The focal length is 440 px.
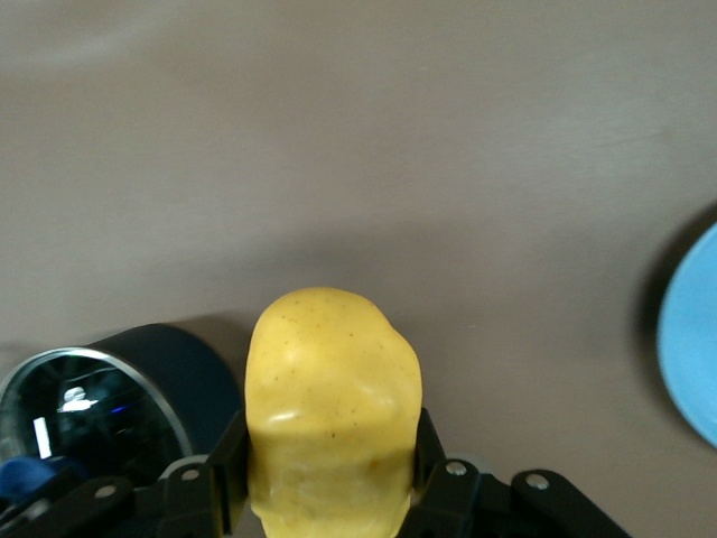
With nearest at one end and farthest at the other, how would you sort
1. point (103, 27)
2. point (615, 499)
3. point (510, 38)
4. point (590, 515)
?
point (590, 515)
point (510, 38)
point (615, 499)
point (103, 27)

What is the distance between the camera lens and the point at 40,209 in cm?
39.5

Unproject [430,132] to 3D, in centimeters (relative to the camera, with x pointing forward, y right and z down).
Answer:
(30.9, 4.9, -9.8)

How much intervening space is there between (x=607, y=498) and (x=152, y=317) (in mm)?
396

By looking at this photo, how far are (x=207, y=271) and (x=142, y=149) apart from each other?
11.6 cm

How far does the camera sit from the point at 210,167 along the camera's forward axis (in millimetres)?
351

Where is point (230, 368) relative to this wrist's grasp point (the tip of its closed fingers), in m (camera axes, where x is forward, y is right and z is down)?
(0.212, -0.103, 0.025)

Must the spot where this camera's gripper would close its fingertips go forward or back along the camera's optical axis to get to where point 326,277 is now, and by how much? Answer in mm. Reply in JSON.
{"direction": "forward", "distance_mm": 179}

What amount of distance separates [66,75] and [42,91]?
3.0 centimetres

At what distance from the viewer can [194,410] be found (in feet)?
1.043

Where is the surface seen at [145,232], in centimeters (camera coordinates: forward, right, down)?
(37.4, -18.8, -3.3)

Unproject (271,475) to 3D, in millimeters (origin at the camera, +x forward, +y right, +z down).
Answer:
(129, -27, 61)

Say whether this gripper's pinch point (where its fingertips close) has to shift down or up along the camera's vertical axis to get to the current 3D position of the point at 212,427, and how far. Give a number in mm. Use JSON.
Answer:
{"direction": "down", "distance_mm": 61}

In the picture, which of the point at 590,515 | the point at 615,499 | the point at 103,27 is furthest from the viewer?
the point at 103,27

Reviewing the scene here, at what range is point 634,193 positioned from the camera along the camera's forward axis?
285mm

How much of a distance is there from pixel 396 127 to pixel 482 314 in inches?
5.93

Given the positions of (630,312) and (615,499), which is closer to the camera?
(630,312)

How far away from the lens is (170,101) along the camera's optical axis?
1.148 feet

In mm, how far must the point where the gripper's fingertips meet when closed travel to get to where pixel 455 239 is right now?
191

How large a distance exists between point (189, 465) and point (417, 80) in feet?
0.916

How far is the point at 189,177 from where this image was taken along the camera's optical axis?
357mm

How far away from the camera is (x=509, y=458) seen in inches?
13.06

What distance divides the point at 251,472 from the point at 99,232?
33.3 centimetres

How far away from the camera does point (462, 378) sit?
33.1cm

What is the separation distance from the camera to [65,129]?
37.6cm

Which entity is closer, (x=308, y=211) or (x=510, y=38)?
(x=510, y=38)
